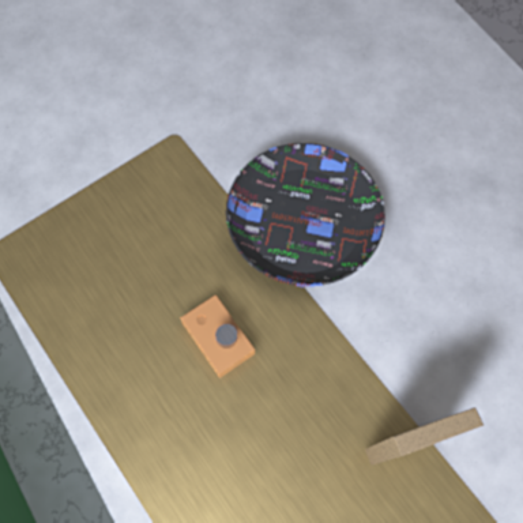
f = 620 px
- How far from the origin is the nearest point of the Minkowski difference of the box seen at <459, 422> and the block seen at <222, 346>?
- about 16 centimeters
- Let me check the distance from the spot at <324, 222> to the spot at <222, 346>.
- about 20 centimeters
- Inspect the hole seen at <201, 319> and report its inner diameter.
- about 1 centimeter
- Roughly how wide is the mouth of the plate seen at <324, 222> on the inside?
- about 19 centimeters
